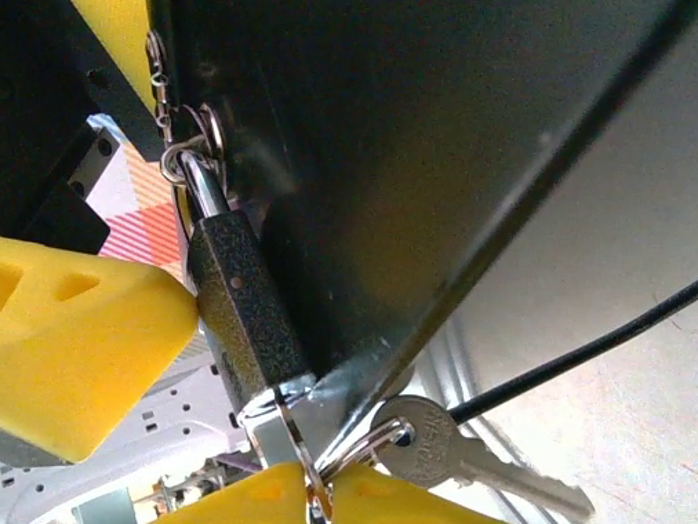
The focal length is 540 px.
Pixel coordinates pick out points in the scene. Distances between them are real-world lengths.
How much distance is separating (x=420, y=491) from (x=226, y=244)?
0.052 metres

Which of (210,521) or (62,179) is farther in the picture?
(62,179)

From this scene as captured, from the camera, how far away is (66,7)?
0.449 ft

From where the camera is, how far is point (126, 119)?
6.56 inches

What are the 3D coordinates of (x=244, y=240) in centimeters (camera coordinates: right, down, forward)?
(-1.9, -0.4, 9.8)

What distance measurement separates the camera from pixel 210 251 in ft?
0.313

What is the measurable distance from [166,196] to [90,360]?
618 mm

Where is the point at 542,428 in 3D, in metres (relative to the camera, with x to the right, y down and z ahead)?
(0.115, 0.099, 0.327)

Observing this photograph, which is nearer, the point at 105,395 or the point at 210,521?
the point at 210,521

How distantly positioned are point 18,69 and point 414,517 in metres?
0.150

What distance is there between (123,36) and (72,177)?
51 millimetres

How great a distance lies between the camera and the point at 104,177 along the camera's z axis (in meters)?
0.620

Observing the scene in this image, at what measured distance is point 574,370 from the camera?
290 mm

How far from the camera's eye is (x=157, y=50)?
0.108 m

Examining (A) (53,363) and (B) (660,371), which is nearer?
(A) (53,363)

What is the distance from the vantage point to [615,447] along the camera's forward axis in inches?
10.96

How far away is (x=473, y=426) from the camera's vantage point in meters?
0.398
